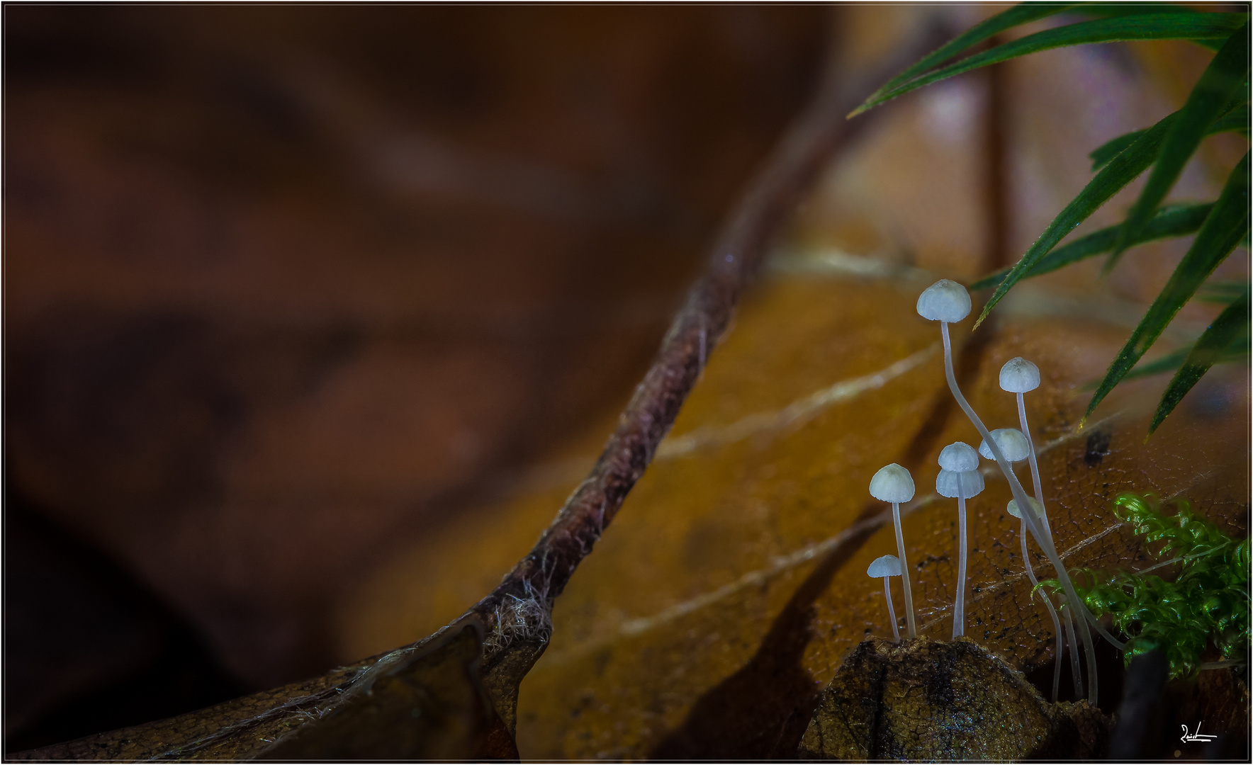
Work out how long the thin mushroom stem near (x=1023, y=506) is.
Approx. 2.1 cm.
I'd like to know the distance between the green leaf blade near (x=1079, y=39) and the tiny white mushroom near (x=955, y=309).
Approx. 1.7 cm.
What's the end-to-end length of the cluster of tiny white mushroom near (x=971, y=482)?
Approx. 2.2 cm.
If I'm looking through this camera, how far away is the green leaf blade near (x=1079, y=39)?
Approx. 4.5 cm.
